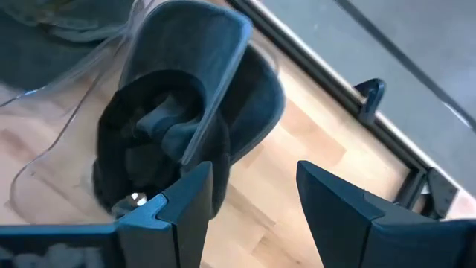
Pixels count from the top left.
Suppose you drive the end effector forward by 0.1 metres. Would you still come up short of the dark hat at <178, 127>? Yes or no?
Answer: Yes.
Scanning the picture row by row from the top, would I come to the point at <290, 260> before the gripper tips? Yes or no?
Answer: No.
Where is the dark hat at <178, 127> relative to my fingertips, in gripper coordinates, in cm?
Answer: Left 7.2 centimetres, then down 2.7 centimetres, then forward 14.4 centimetres.
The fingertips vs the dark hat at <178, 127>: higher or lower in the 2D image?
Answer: Lower.
